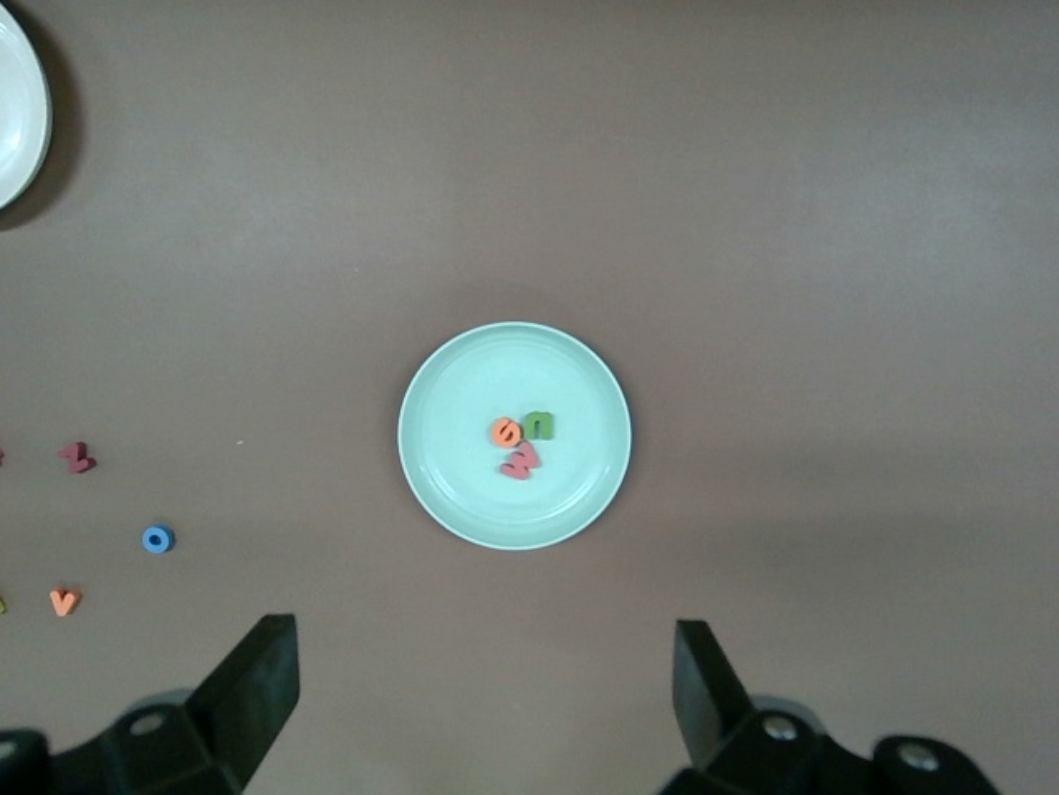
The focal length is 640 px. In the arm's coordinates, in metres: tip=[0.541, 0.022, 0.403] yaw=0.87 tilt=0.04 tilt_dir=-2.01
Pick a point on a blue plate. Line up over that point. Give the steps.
Blue plate: pixel (498, 371)
Spot straight below the gripper: (532, 410)
Offset right in the picture: about -0.028 m
Offset up in the picture: about 0.035 m
Picture right, in the arm's axes = (cos(yaw), sin(yaw)) = (cos(0.87), sin(0.87)) = (0.645, 0.764)
Picture up, in the arm's axes = (-sin(yaw), cos(yaw)) = (-0.764, 0.645)
Move = offset right * picture right + offset up * picture up = -0.028 * (0.645, 0.764) + 0.035 * (-0.764, 0.645) = (-0.045, 0.001) m
Target = tip + move = (0.541, 0.022) + (-0.045, 0.001) = (0.496, 0.023) m
Length of the move = sqrt((-0.045)^2 + 0.001^2) = 0.045 m
Lined up already (within 0.02 m)? 0.045 >= 0.02, so no
